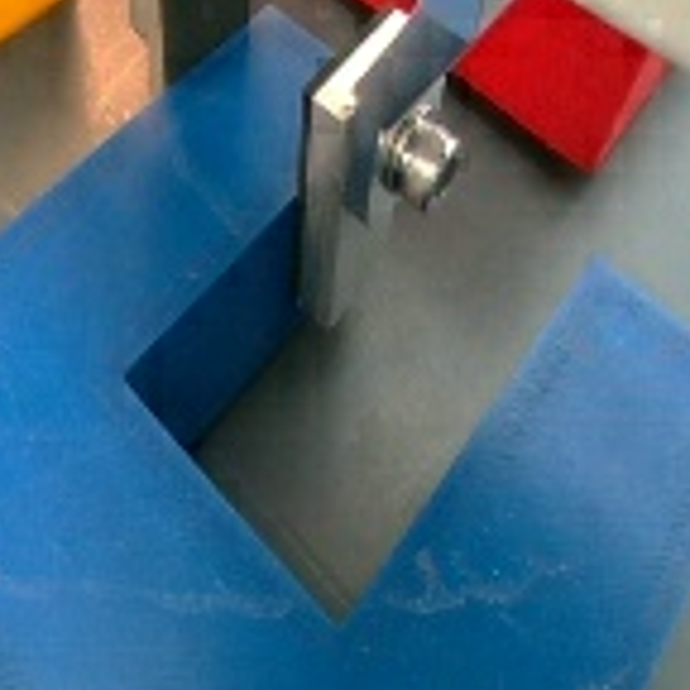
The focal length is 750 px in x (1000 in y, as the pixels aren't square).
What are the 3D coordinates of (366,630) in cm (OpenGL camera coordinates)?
(0.3, -2.8, -9.9)

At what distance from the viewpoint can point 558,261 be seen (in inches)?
6.88

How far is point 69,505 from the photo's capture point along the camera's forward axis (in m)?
0.102

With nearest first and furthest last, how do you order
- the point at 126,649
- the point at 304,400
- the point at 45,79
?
the point at 126,649, the point at 304,400, the point at 45,79

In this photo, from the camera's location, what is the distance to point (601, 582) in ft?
0.356

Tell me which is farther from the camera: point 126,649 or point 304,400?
point 304,400

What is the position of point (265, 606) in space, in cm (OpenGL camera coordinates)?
(-1.1, -2.6, -9.9)

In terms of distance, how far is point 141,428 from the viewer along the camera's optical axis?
0.108 metres

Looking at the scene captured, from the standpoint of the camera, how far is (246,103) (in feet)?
0.478

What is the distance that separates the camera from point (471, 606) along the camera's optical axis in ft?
0.348

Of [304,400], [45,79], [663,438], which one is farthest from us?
[45,79]

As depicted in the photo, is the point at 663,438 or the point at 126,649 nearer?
the point at 126,649

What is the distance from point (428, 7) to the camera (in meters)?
0.126

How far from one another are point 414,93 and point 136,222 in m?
0.050

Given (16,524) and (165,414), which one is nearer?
(16,524)

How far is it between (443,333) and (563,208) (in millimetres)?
43

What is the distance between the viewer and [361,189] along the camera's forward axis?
0.431 ft

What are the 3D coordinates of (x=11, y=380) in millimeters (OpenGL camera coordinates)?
(-52, -4, -110)

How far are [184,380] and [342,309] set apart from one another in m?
0.037

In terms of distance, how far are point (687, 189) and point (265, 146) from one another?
10.8 cm

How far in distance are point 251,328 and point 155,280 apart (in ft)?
0.082

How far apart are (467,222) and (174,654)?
10.6cm

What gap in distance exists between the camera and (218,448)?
5.43 inches
